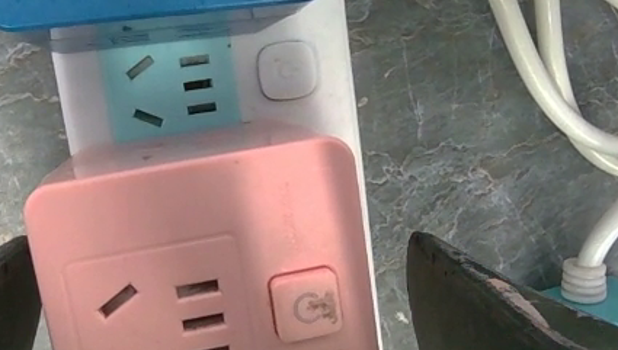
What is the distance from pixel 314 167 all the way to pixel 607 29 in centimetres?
15.4

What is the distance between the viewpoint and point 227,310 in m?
0.11

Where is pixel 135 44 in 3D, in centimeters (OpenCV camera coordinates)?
(-4.2, -3.2, 14.9)

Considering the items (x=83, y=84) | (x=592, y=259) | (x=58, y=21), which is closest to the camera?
(x=58, y=21)

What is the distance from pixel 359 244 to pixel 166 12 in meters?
0.05

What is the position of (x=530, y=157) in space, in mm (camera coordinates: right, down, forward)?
(73, -6, 222)

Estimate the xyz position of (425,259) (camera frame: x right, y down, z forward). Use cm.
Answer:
(2.4, 1.8, 13.9)

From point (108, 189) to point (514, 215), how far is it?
15.9cm

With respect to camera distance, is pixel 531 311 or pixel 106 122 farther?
pixel 106 122

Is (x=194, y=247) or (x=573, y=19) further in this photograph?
(x=573, y=19)

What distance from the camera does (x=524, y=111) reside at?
219 mm

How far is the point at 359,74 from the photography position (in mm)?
203

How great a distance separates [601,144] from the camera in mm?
210

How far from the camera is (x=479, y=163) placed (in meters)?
0.22

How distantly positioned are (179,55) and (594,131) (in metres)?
0.13

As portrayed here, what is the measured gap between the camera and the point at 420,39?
20.6 cm

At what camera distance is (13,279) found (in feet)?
0.40

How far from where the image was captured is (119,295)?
0.350ft

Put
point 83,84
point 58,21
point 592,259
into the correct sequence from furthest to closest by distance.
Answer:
point 592,259 > point 83,84 > point 58,21

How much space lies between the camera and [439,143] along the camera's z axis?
213 mm

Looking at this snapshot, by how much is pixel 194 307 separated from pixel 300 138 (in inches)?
1.40

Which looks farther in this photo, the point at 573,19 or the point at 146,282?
the point at 573,19

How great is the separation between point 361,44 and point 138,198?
0.12 m
